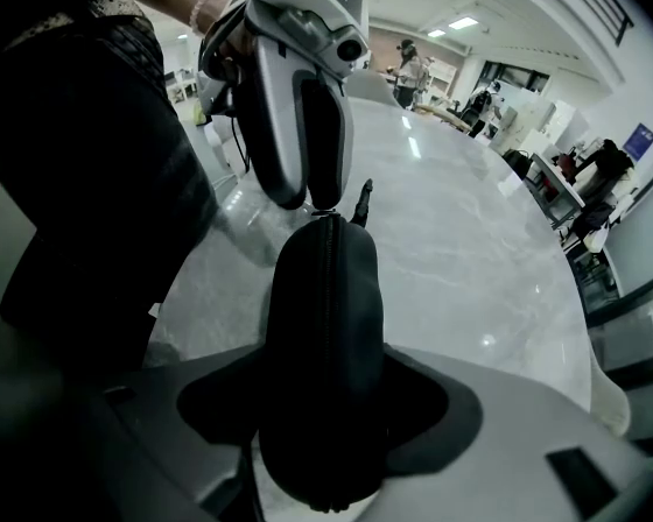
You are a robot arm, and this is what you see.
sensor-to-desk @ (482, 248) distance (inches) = 7.0
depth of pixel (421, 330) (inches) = 5.0
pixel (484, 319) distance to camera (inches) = 5.3
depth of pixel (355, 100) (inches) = 16.8
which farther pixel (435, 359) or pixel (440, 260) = pixel (440, 260)
